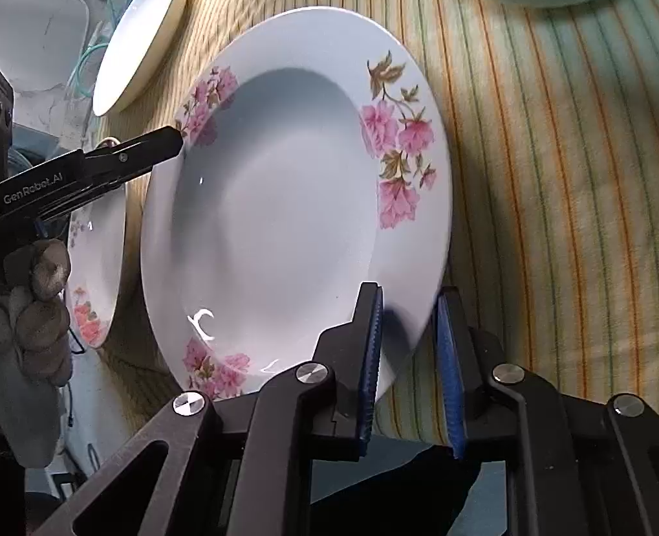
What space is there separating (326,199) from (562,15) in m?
0.12

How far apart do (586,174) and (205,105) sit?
0.20 metres

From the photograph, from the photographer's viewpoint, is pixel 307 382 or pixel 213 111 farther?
pixel 213 111

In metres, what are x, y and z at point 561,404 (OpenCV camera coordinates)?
(0.044, 0.029, 0.067)

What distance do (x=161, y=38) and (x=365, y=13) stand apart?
0.21 metres

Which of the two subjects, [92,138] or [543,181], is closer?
[543,181]

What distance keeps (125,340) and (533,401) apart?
335mm

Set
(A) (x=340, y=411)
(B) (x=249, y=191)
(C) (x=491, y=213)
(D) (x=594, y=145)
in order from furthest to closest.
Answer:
1. (B) (x=249, y=191)
2. (C) (x=491, y=213)
3. (D) (x=594, y=145)
4. (A) (x=340, y=411)

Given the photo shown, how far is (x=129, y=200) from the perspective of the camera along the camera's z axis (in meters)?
0.25

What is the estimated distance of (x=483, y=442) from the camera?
6.9 centimetres

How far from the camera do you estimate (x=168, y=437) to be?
0.07 meters

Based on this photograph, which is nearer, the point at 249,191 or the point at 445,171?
the point at 445,171

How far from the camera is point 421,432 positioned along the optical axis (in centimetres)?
14.5

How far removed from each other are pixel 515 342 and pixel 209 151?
0.18 metres

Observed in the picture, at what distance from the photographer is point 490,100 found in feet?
0.43

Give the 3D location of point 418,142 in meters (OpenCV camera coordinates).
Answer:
(0.028, -0.040, 0.122)

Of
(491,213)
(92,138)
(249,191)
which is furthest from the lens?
(92,138)

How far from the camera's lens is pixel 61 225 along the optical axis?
0.57 metres

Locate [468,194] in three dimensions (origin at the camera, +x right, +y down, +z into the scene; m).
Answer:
(0.050, -0.026, 0.137)

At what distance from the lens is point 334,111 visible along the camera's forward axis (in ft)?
0.53

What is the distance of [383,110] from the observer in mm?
132

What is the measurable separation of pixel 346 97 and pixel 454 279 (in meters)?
0.08

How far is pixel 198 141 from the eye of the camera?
21.3 centimetres
